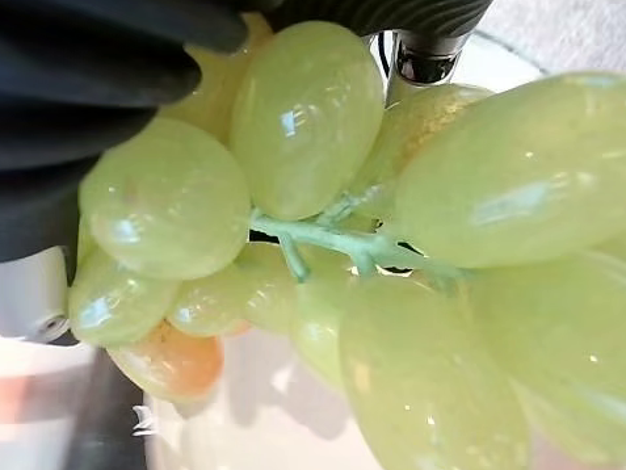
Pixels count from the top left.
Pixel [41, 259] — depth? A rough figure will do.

3 inches

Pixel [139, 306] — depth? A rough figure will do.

3 inches

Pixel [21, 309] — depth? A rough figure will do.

3 inches

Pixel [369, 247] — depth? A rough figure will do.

3 inches

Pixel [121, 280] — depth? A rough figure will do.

3 inches

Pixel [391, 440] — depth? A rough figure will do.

3 inches

